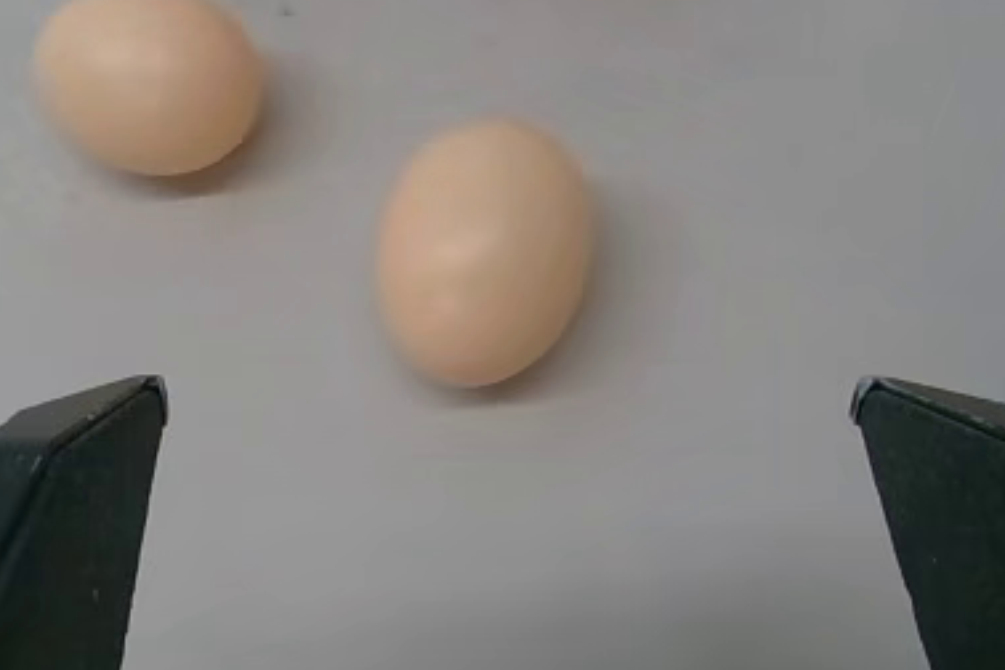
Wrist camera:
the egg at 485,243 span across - 0.036m
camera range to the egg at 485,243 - 0.168m
